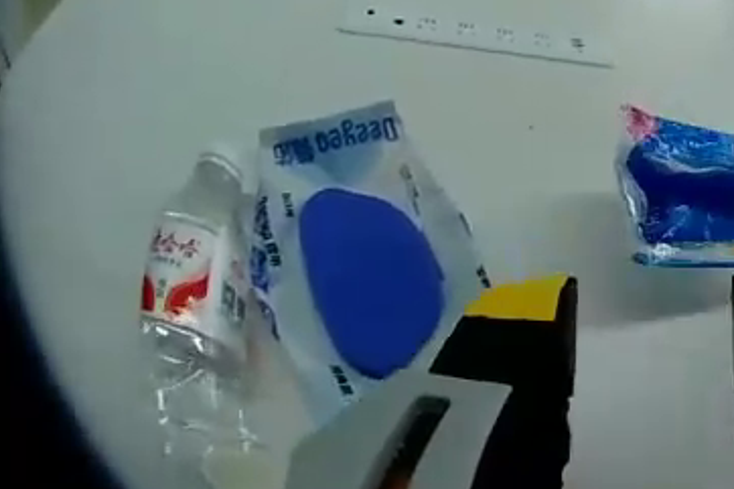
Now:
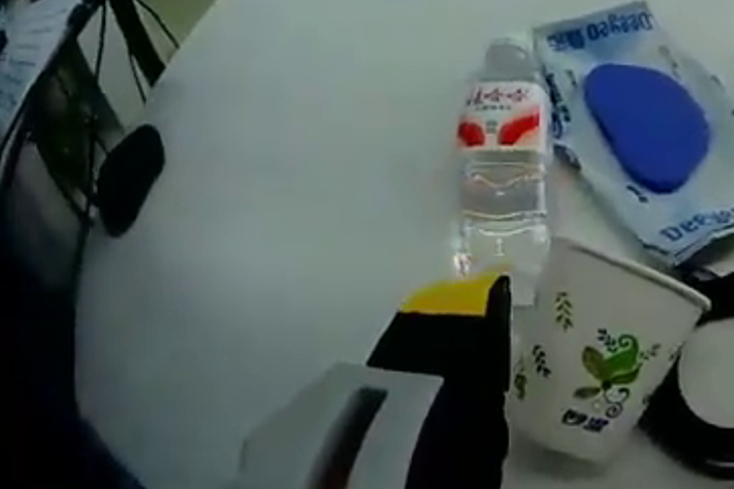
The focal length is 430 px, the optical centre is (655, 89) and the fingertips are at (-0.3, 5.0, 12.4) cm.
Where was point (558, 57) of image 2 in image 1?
[281, 173]
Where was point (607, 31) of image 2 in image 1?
[339, 142]
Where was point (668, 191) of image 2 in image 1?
[378, 377]
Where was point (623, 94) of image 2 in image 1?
[341, 235]
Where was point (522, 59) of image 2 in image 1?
[225, 183]
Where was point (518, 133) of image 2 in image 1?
[183, 301]
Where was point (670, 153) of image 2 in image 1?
[387, 323]
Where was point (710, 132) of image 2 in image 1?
[443, 298]
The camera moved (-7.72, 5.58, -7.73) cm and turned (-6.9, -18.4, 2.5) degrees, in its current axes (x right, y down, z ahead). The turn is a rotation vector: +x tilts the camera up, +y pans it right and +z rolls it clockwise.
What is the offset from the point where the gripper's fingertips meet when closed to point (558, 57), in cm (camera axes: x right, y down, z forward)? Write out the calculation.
Match in image 1: (281, 173)
Lens distortion: too large to triangulate
Depth by eye ≈ 31.6 cm
Right of the camera ≈ -7.3 cm
Down from the camera ≈ -2.4 cm
Offset = (right, down, depth) - fingertips = (-7.3, -2.4, 31.6) - (-0.3, 5.0, 12.4) = (-7.0, -7.4, 19.2) cm
Is that point where the fingertips would close? no
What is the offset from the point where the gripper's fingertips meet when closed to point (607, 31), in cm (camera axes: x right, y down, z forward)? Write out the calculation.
Match in image 1: (339, 142)
Lens distortion: too large to triangulate
Depth by eye ≈ 33.8 cm
Right of the camera = (x - centre x) × depth / focal length = (607 - 655) × 33.8 / 430 = -3.8 cm
Down from the camera = (y - centre y) × depth / focal length = (31 - 89) × 33.8 / 430 = -4.6 cm
Offset = (right, down, depth) - fingertips = (-3.8, -4.6, 33.8) - (-0.3, 5.0, 12.4) = (-3.5, -9.6, 21.4) cm
Is that point where the fingertips would close? no
